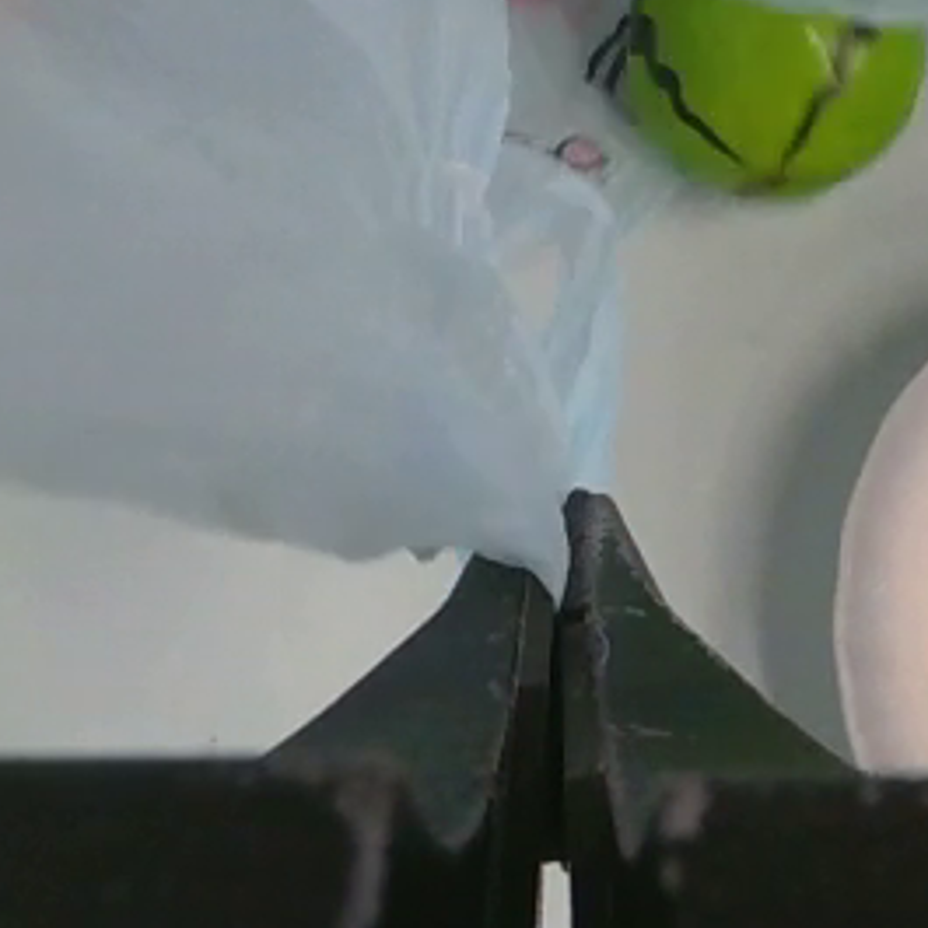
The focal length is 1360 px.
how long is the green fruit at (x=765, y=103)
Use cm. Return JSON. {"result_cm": 9.2}
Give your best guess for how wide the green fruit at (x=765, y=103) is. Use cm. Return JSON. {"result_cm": 5.2}
